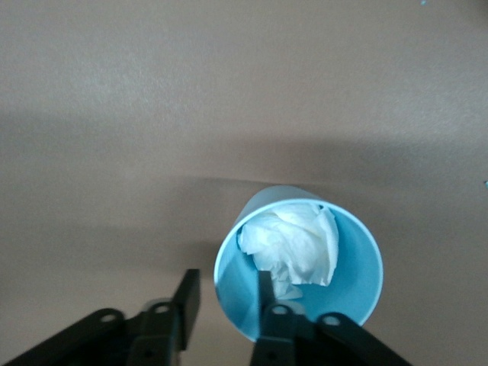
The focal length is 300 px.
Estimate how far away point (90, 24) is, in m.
0.184
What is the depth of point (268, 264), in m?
0.182
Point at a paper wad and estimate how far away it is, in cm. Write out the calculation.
Location: (293, 243)
Opposite edges: (255, 265), (337, 230)
Apparent span = √((337 - 255)² + (265 - 230)²) = 89 px
True span ≈ 5.6 cm
Distance from the camera = focal length × true span / apparent span = 300 × 5.6 / 89 = 18.9 cm
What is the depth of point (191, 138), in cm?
19.8
